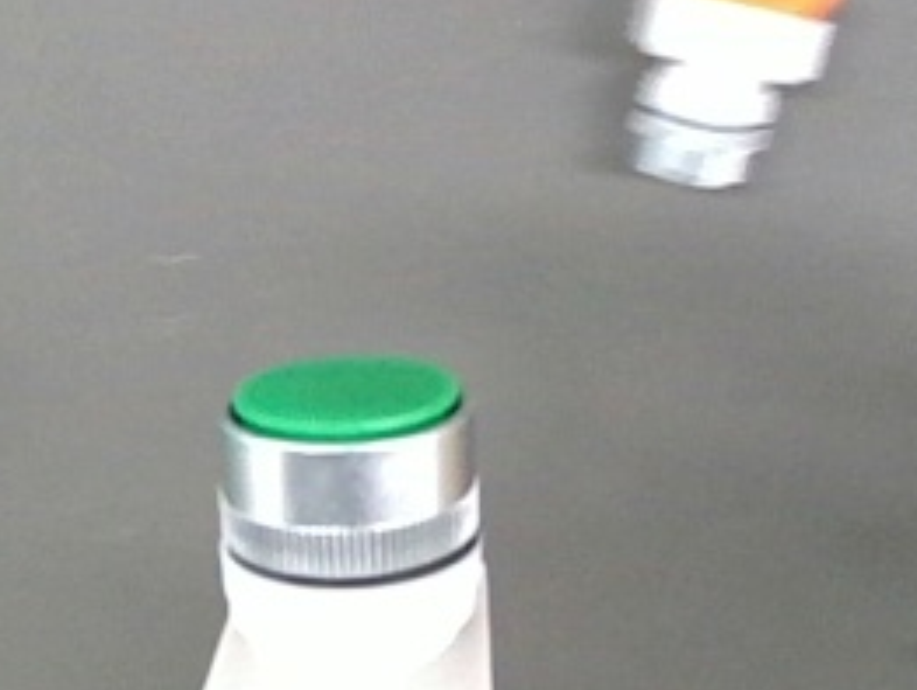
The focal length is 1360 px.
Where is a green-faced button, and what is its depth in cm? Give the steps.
Position in the image: (355, 397)
Edge pixels: (232, 401), (460, 401)
Size in pixels = 460 − 232 = 228 px
Physical size ≈ 2.4 cm
Depth = focal length × physical size / size in pixels = 1360 × 2.4 / 228 = 14.3 cm
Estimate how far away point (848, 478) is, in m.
0.388
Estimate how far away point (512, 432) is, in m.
0.383
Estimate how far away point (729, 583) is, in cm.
40.0
